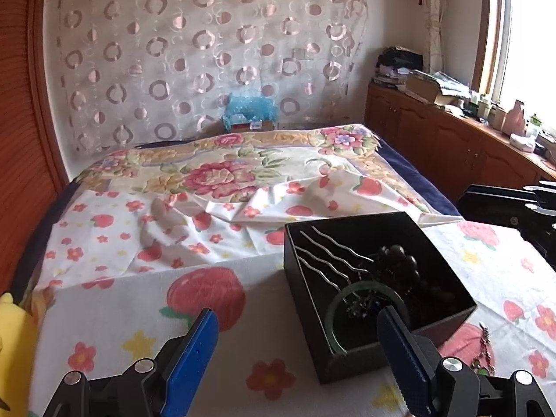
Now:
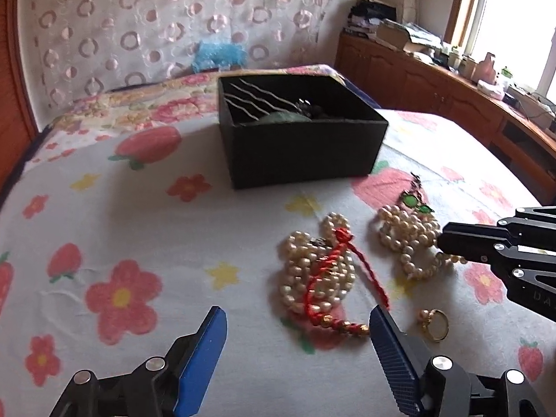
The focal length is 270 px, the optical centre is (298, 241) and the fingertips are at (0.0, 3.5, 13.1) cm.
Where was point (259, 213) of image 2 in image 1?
[349, 413]
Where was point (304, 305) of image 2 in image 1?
out of view
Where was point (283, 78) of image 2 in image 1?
[361, 224]
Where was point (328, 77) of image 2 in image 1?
[402, 213]
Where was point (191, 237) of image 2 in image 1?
out of view
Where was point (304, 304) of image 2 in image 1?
out of view
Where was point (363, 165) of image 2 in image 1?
[443, 340]
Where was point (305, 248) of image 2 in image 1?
out of view
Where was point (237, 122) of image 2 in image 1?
[317, 298]
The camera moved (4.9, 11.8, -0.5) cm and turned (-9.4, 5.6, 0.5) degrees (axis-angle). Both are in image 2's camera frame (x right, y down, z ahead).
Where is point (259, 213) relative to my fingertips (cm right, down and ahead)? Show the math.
In image 1: (349, 413)
Lens distortion: too large to triangulate
Estimated depth: about 19.3 cm
Right of the camera = (x - centre x) * depth / focal length = (259 - 298) * 19.3 / 270 = -2.8 cm
Down from the camera = (y - centre y) * depth / focal length = (213 - 241) * 19.3 / 270 = -2.0 cm
From the fingertips = (right, down, depth) - fingertips = (-2.8, -2.0, 19.3) - (0.0, 3.5, 13.1) = (-2.8, -5.5, 6.2) cm
Would the fingertips close on that exact spot? no
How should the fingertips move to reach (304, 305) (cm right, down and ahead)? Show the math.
In image 1: out of view, so can't triangulate
Estimated depth: about 14.5 cm
Right of the camera = (x - centre x) * depth / focal length = (304 - 298) * 14.5 / 270 = 0.3 cm
Down from the camera = (y - centre y) * depth / focal length = (305 - 241) * 14.5 / 270 = 3.4 cm
From the fingertips = (right, down, depth) - fingertips = (0.3, 3.4, 14.5) - (0.0, 3.5, 13.1) = (0.3, -0.1, 1.4) cm
Would the fingertips close on that exact spot? maybe
